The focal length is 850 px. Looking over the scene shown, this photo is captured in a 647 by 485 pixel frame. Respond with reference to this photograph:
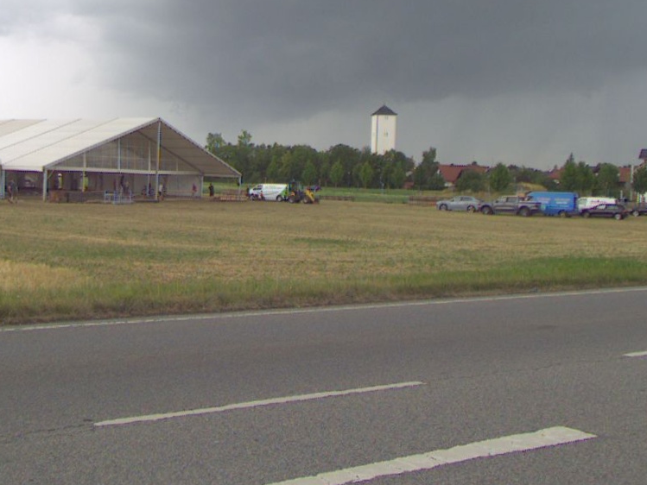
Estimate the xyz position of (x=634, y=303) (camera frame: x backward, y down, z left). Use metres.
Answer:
(-13.42, 0.81, -4.32)

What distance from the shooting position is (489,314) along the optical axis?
11.4 metres

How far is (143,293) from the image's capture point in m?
10.8

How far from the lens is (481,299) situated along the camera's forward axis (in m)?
13.1

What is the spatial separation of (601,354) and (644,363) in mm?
548

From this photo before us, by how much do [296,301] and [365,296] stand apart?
1.41m

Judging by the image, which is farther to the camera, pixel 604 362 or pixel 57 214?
pixel 57 214

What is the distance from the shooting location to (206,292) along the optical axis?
37.9ft

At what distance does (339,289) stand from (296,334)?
156 inches

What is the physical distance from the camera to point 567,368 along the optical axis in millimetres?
8047

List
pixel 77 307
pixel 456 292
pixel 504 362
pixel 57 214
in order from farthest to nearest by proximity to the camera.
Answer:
1. pixel 57 214
2. pixel 456 292
3. pixel 77 307
4. pixel 504 362

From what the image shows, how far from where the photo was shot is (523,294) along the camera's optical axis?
1392 cm

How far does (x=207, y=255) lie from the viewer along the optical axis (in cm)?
2403

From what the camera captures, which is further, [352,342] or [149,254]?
[149,254]

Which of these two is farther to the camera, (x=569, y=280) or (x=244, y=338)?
(x=569, y=280)

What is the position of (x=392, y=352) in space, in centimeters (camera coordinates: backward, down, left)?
(-852, 101, -61)

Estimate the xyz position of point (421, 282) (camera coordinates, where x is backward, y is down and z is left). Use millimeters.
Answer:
(-14289, 600, -1484)

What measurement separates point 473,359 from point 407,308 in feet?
11.1

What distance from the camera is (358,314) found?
10.8 metres

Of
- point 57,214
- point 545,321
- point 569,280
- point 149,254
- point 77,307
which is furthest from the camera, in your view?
point 57,214

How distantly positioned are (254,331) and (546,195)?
78.6 metres

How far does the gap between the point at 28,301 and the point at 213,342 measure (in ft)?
9.26

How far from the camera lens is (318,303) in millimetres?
11781
